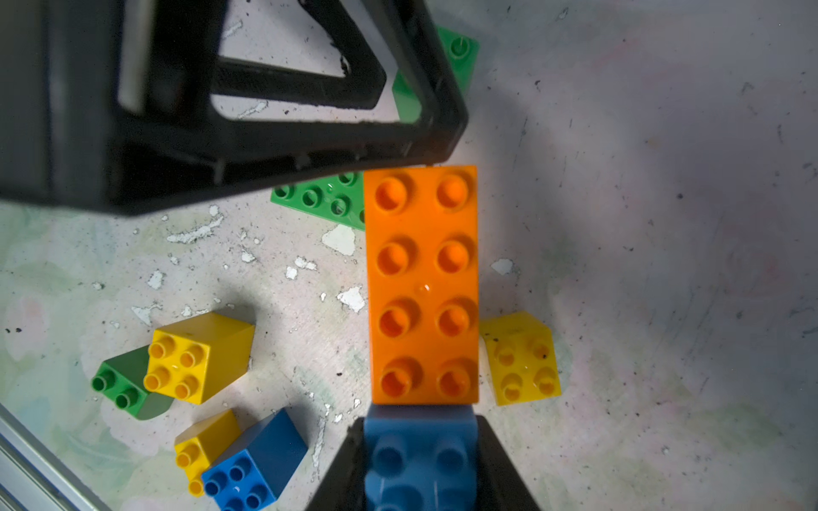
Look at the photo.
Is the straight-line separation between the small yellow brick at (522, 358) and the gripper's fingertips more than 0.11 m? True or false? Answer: False
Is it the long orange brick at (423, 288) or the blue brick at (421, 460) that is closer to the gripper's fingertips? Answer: blue brick
